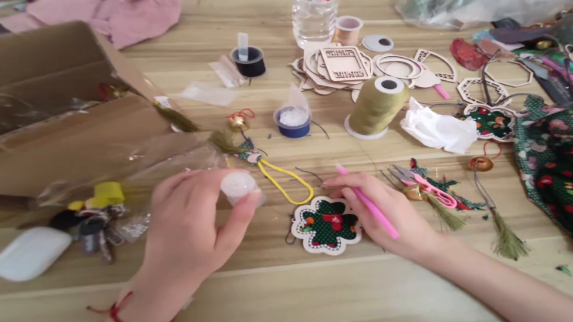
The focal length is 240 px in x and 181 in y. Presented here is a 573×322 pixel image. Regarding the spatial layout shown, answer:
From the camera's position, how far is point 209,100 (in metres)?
0.370

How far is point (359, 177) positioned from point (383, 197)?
33 mm

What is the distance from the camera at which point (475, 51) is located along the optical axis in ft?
1.199

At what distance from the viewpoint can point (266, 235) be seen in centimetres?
29.2

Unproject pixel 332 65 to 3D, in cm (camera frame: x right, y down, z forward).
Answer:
(6.6, -18.1, 32.5)

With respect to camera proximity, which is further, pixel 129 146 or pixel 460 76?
pixel 460 76

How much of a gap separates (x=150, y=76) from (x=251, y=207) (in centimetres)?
34.7

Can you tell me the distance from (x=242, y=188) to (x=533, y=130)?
403 mm

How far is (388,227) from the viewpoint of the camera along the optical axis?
0.209 meters

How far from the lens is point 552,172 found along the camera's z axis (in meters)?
0.265

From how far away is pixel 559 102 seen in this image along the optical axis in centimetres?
31.3

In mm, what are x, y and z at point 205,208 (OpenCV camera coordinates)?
(-61, 48, 203)

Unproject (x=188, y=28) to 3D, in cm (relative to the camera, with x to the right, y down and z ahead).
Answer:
(-17.6, -31.8, 43.8)

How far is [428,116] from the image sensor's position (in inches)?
11.26

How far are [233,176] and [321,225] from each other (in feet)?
0.481

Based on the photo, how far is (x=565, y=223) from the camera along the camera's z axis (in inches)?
9.78

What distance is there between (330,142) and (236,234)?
0.190 m

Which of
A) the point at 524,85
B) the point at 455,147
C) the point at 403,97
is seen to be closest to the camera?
the point at 403,97

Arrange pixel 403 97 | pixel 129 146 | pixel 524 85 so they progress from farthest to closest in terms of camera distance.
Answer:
pixel 524 85
pixel 129 146
pixel 403 97

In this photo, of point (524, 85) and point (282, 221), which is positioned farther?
point (524, 85)

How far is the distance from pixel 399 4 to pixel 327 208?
1.730 ft

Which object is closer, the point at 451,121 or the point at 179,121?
the point at 179,121

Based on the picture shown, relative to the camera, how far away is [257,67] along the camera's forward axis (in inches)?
14.69
